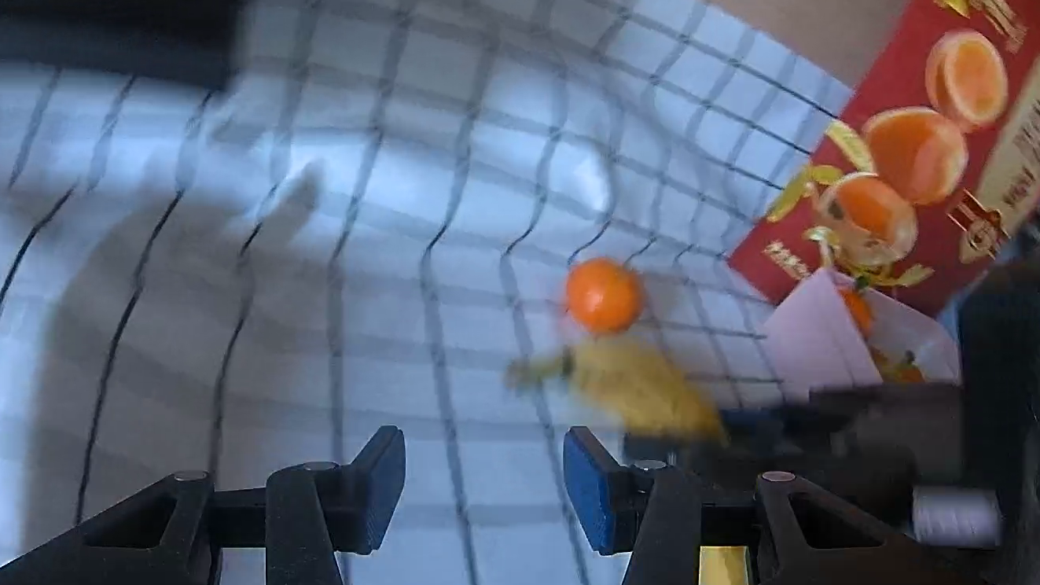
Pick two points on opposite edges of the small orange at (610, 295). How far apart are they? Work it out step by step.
Real size ~ 4.3 cm
Edge pixels: (565, 295), (644, 295)
Size in pixels = 644 - 565 = 79 px
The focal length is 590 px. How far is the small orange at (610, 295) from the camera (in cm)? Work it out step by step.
Depth = focal length * real size / size in pixels = 590 * 4.3 / 79 = 32.1 cm
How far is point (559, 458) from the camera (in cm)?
25.4
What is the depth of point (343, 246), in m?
0.279
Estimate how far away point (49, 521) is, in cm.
12.8
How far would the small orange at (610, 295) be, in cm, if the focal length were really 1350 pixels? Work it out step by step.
Depth = focal length * real size / size in pixels = 1350 * 4.3 / 79 = 73.5 cm
